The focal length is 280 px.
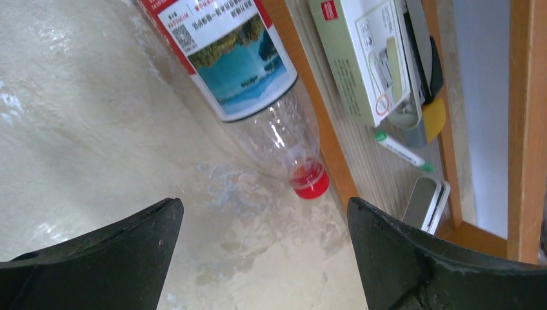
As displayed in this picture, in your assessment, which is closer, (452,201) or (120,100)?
(120,100)

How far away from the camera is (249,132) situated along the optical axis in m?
0.18

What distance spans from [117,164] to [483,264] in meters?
0.21

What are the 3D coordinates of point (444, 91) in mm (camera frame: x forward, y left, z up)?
(317, -192, 77)

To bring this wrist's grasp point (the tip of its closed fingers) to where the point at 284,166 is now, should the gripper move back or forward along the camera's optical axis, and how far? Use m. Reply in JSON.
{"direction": "forward", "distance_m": 0.062}

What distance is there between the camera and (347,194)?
289 mm

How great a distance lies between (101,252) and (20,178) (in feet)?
0.45

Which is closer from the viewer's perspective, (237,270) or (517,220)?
(517,220)

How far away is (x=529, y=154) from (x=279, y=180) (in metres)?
0.18

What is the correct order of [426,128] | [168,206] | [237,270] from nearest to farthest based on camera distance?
[168,206], [237,270], [426,128]

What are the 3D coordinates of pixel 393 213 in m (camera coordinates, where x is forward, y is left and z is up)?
(0.369, -0.156, -0.074)

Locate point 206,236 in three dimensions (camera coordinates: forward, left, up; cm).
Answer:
(24.4, 6.2, -6.9)

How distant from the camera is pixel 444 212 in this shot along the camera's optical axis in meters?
0.42

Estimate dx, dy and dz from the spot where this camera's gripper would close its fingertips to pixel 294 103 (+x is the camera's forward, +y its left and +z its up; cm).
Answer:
(3.6, -1.9, 6.0)

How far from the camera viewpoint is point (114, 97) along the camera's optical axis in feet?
0.59

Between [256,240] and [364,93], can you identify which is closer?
[364,93]

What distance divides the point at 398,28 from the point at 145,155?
21.8 centimetres

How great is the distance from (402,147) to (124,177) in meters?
0.27

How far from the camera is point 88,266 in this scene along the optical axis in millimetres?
74

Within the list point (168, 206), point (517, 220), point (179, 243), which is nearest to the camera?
point (168, 206)

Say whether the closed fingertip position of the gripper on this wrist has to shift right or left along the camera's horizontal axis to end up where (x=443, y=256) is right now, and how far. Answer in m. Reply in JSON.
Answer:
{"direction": "right", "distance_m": 0.050}

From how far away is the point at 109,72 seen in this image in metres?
0.18

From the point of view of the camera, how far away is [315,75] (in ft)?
0.78

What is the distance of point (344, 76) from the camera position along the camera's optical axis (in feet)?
0.74

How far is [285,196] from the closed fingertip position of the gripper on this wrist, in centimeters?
13.0

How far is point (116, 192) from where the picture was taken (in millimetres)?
197

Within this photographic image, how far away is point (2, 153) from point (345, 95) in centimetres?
23.8
